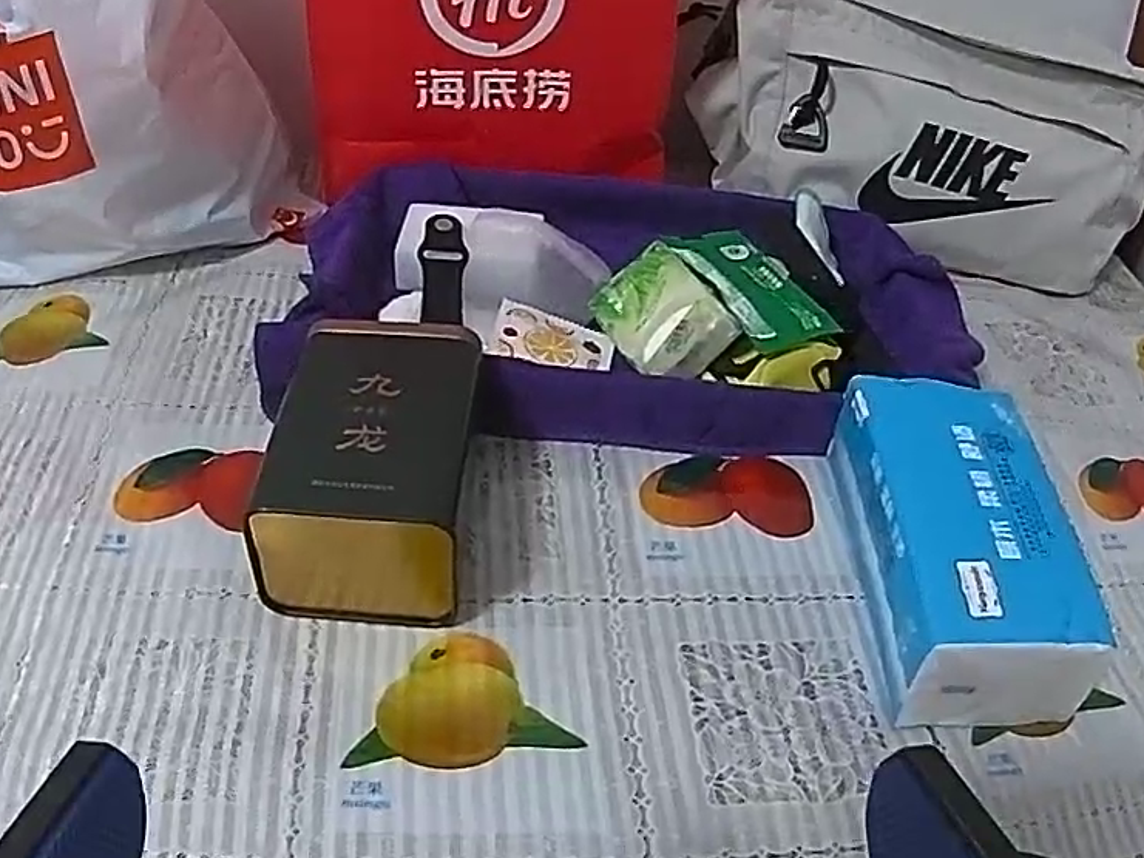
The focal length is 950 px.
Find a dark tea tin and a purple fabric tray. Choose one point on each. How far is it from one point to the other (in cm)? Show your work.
Dark tea tin: at (366, 479), depth ~ 35.0 cm
Purple fabric tray: at (922, 324), depth ~ 49.4 cm
Offset in the image plane ~ 30.0 cm
Depth offset = 49.4 - 35.0 = 14.4 cm
Distance = sqrt(offset in the image plane**2 + depth offset**2) = sqrt(30.0**2 + 14.4**2) = 33.3 cm
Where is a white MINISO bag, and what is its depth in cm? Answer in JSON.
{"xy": [45, 36], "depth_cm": 41.3}
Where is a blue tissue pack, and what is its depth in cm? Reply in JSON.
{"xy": [973, 542], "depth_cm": 34.2}
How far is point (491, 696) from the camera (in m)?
0.358
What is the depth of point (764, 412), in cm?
44.3
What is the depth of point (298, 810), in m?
0.317
